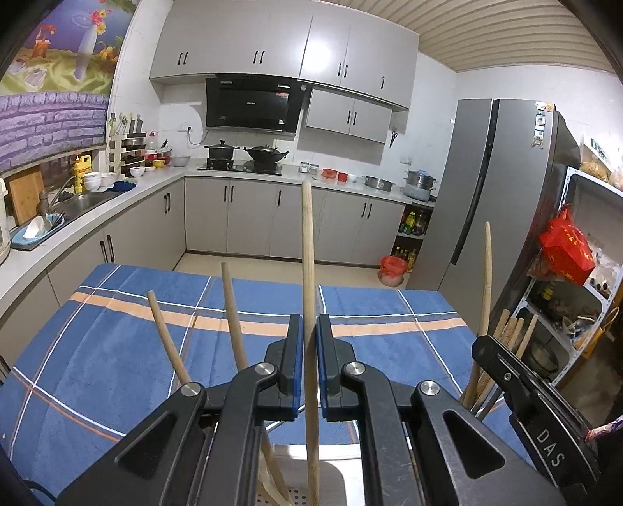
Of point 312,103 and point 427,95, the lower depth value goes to point 312,103.
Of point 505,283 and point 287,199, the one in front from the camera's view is point 505,283.
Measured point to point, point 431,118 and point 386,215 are 4.8 ft apart.
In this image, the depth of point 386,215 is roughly 7.0 ft.
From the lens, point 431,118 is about 7.3 ft away.
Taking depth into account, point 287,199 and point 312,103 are 3.0 ft apart.
